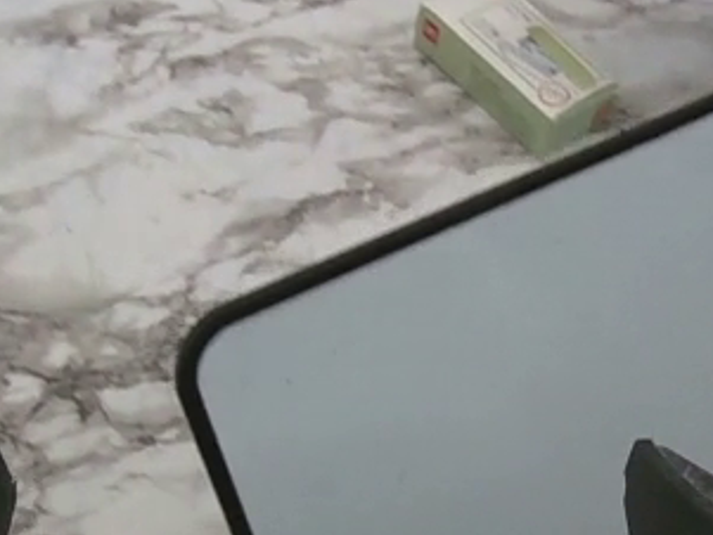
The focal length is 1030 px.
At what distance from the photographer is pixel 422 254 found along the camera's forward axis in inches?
11.78

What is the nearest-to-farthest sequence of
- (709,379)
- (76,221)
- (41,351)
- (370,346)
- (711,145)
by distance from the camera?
(370,346) < (711,145) < (709,379) < (41,351) < (76,221)

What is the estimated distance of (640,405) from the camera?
0.358 m

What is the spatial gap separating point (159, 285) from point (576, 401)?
0.802ft

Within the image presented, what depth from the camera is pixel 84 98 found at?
0.582 metres

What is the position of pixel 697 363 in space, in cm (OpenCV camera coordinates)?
(12.2, 3.4, 36.4)

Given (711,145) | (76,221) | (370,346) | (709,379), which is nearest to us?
(370,346)

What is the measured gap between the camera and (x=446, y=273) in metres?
0.305

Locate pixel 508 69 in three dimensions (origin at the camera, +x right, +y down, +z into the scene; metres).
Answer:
(0.083, -0.108, 0.571)

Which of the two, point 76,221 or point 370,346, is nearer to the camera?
point 370,346

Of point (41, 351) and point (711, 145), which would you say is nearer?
point (711, 145)

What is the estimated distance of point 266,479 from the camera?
298 mm

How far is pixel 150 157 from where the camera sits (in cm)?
56.1

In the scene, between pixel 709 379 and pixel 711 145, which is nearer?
pixel 711 145

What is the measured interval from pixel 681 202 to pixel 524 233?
0.202ft

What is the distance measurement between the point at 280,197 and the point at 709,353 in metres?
0.258

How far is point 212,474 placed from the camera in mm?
290

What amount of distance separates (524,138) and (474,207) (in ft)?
0.942

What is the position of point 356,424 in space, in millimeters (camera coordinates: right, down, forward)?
(0, 47, 306)

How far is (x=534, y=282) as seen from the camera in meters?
0.321

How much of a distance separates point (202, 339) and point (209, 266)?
248mm

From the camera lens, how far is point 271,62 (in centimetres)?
60.9

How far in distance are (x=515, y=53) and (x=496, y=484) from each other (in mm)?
308
